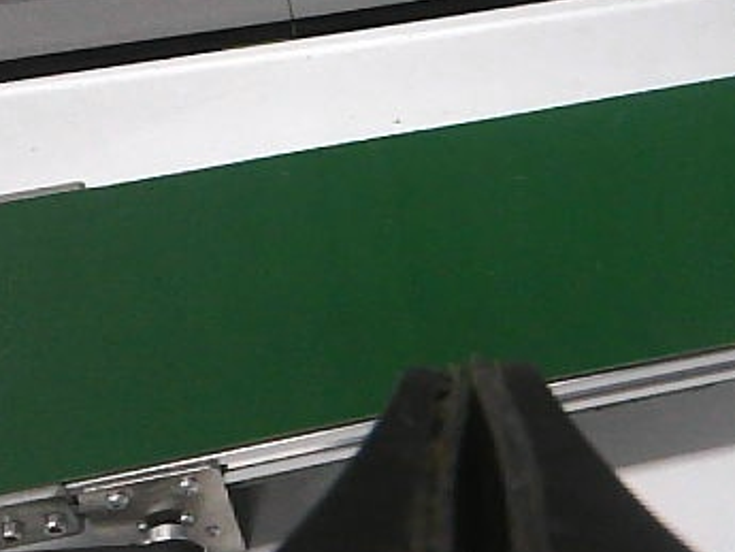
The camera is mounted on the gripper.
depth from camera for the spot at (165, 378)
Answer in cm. 40.7 cm
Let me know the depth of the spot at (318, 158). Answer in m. 0.474 m
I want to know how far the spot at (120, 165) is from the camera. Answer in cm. 58.8 cm
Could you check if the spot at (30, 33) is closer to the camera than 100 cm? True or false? true
